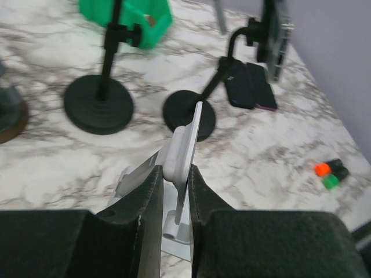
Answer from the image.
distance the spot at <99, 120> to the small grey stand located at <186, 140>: 255 mm.
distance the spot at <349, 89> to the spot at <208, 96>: 558 mm.
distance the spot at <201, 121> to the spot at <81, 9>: 330 mm.
